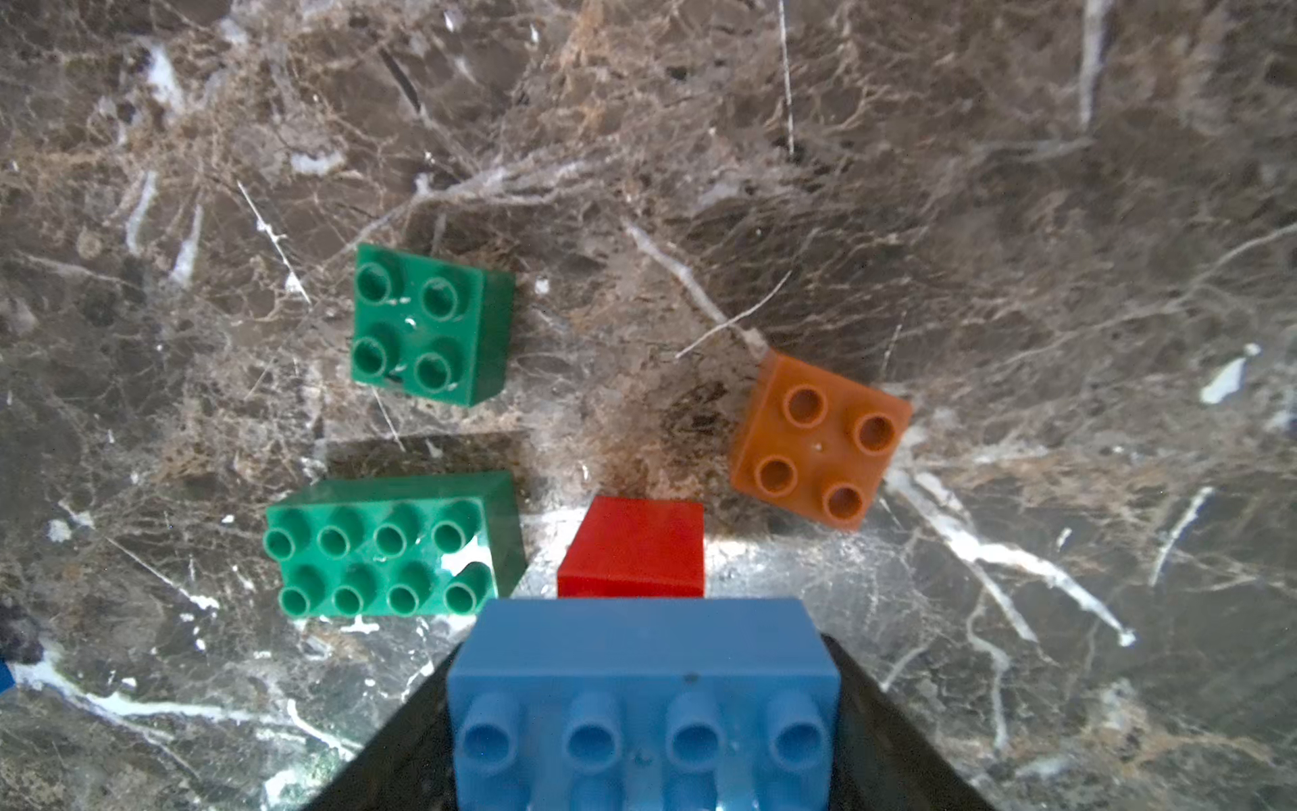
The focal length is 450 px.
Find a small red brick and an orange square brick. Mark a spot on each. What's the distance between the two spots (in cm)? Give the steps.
Small red brick: pixel (632, 548), depth ≈ 11.0 cm
Orange square brick: pixel (818, 438), depth ≈ 10.4 cm
Difference across the image ≈ 4.9 cm
Depth difference = 11.0 - 10.4 = 0.6 cm
Distance = sqrt(difference across the image^2 + depth difference^2) = sqrt(4.9^2 + 0.6^2) = 4.9 cm
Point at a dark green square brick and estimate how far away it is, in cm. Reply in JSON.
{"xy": [427, 323], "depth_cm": 10.9}
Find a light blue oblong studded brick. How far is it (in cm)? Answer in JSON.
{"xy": [642, 701], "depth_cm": 7.4}
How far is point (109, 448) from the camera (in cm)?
15.0
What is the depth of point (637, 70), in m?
0.11
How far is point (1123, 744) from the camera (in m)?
0.13
